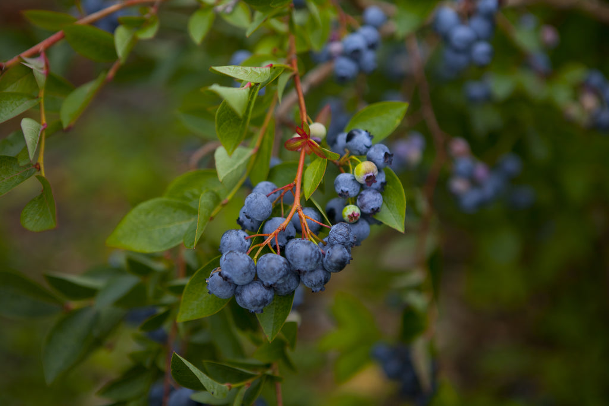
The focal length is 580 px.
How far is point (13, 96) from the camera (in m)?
0.24
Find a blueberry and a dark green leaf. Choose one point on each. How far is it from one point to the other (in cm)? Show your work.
Blueberry: at (254, 296), depth ≈ 21.0 cm
Dark green leaf: at (153, 226), depth ≈ 25.0 cm
Gap across the image ≈ 5.3 cm
Depth gap = 25.0 − 21.0 = 4.0 cm
Straight-line distance = √(gap across the image² + depth gap²) = √(5.3² + 4.0²) = 6.6 cm
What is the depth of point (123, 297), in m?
0.29
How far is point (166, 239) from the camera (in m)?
0.25
